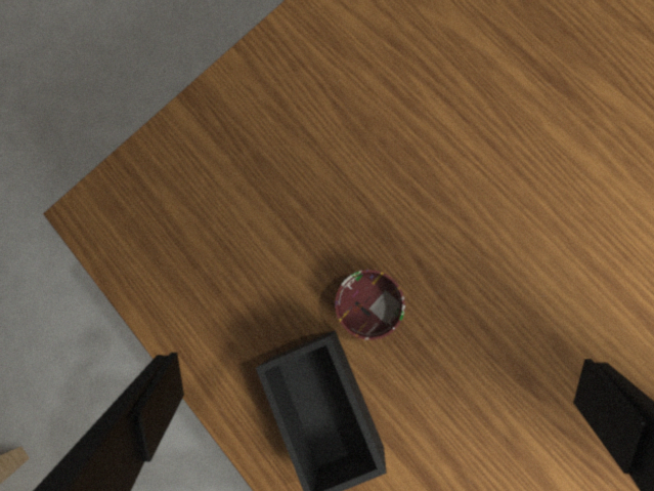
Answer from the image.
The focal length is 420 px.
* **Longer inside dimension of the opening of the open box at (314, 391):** 13cm
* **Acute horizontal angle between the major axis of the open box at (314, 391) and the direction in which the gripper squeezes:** 66°
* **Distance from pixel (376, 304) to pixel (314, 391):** 12cm
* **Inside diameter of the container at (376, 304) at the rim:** 7cm
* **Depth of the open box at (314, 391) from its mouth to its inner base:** 6cm
